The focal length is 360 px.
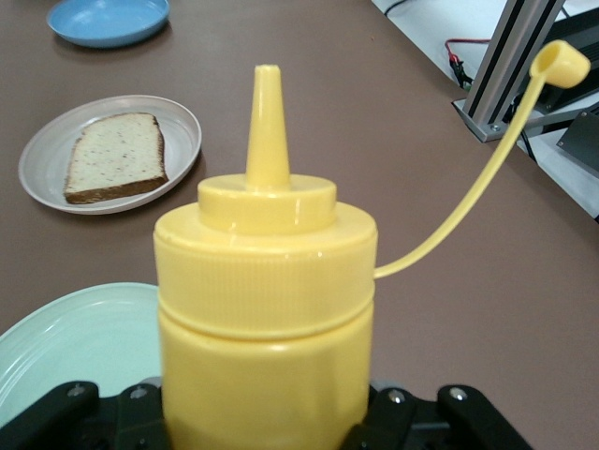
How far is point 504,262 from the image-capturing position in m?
0.35

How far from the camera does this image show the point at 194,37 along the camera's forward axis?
0.62 meters

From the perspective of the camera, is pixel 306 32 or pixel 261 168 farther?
pixel 306 32

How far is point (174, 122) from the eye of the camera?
1.497ft

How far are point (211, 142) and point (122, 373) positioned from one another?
0.924 ft

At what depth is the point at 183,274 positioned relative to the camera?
78 millimetres

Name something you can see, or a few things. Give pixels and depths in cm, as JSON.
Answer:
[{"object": "plate", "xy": [36, 159], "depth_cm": 40.6}, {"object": "slice", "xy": [117, 156], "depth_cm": 41.5}, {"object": "yellow squeeze bottle", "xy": [268, 282], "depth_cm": 7.5}]

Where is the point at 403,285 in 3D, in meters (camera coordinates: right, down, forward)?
(0.095, 0.055, 0.336)

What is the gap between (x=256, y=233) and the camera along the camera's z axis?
80mm

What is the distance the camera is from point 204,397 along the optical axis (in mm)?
85

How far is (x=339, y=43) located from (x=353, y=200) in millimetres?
357

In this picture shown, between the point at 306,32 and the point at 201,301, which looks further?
the point at 306,32

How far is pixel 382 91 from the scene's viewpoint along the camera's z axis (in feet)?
1.73

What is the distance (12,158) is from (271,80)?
491 millimetres

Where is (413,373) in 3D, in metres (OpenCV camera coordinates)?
(0.089, 0.117, 0.288)

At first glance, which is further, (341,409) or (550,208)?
(550,208)

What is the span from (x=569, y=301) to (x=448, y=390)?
0.988 feet

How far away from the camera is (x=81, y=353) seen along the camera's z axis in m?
0.29
